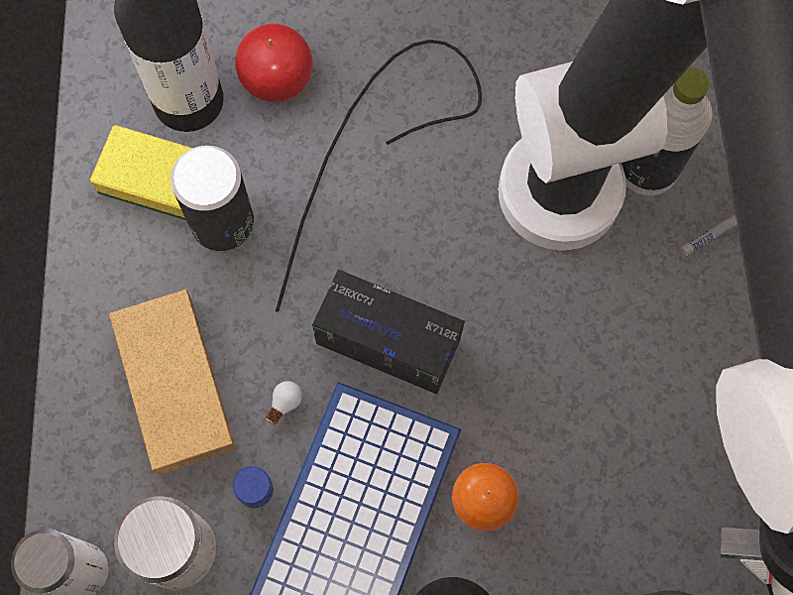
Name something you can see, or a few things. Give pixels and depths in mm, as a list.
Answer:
- bulb (283,401): 1116 mm
- box (388,331): 1091 mm

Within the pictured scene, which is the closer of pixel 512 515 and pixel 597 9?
pixel 512 515

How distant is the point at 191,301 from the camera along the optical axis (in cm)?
116.3

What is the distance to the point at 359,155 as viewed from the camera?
4.010ft

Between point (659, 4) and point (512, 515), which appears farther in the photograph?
point (512, 515)

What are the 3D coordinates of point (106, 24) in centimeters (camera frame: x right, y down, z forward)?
(-31.7, -29.9, 126.5)

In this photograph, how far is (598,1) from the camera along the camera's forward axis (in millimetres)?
1280

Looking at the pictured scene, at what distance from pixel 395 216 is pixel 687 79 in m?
0.328

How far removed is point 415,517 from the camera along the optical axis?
109.5 cm

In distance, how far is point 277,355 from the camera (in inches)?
45.55

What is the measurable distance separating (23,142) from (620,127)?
1.241 meters

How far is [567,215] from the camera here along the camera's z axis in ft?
3.829

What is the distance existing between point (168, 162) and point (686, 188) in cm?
54.0

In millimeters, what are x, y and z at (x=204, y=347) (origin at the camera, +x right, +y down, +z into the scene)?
(-189, 49, 1138)

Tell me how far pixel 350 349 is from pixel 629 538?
1.062 ft

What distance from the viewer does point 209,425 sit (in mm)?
1101

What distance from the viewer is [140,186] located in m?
1.172

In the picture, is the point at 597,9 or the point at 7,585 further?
the point at 7,585
